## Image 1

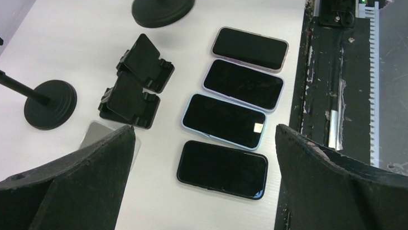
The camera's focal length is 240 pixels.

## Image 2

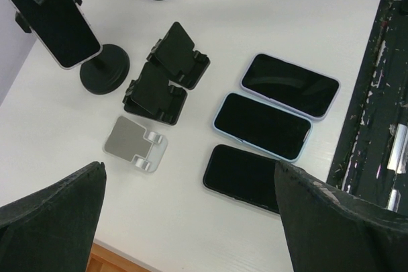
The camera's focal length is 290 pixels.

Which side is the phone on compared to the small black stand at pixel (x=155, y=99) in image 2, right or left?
right
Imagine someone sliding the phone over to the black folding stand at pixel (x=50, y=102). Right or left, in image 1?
left
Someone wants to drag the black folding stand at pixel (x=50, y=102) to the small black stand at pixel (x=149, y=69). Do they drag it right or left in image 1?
right
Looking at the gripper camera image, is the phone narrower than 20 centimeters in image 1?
Yes
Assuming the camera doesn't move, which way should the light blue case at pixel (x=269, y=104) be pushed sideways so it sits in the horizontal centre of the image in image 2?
left
